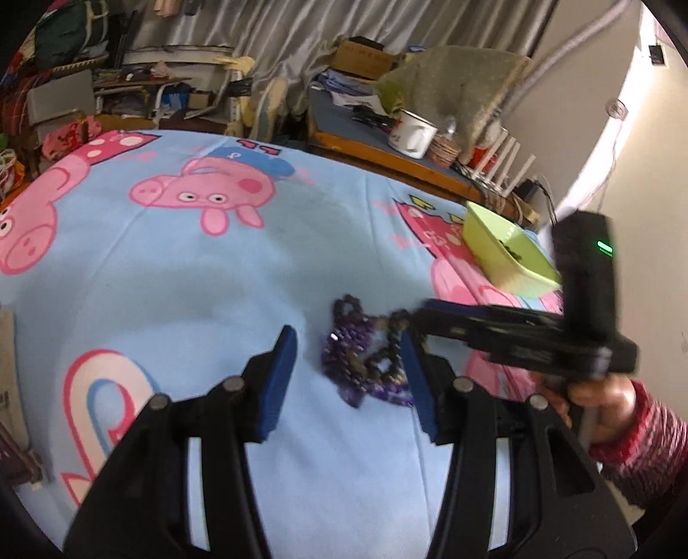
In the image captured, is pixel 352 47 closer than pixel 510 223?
No

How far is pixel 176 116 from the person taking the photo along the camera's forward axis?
3.845 ft

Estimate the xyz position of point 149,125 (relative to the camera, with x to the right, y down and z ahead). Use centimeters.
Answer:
(-106.8, -78.2, 95.1)

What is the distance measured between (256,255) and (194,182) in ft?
0.44

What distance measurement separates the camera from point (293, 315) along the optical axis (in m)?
0.18

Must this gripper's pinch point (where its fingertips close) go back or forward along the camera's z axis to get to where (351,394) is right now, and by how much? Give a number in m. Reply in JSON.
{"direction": "forward", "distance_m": 0.022}

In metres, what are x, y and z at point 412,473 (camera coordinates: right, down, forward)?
(0.039, 0.125, 0.124)

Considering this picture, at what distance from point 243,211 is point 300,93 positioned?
1.47m

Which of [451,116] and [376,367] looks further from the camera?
[451,116]

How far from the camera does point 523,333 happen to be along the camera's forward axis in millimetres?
124

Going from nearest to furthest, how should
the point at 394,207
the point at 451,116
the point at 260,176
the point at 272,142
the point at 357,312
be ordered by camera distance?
the point at 357,312 → the point at 260,176 → the point at 394,207 → the point at 451,116 → the point at 272,142

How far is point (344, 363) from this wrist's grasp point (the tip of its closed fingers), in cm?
4.0

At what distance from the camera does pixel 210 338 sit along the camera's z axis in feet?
0.47

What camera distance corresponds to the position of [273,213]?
0.26m

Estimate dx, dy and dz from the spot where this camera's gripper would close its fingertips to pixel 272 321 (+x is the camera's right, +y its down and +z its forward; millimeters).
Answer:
(-50, -1, 40)

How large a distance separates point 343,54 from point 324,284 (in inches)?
61.24

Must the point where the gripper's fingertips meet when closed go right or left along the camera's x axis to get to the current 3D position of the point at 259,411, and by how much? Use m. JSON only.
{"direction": "left", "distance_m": 0.025}

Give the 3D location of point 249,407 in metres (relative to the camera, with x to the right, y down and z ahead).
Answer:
(-0.029, 0.040, 0.067)

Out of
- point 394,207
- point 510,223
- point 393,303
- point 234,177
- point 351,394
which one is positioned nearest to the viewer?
point 351,394

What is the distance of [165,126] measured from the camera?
3.429ft

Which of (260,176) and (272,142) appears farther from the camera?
(272,142)

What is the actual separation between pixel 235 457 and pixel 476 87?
30.83 inches

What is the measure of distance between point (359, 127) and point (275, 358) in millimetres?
618

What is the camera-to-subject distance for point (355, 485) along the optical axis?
0.11 meters

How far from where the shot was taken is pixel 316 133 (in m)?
0.45

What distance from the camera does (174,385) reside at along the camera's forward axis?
0.369ft

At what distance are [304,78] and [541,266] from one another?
5.234 feet
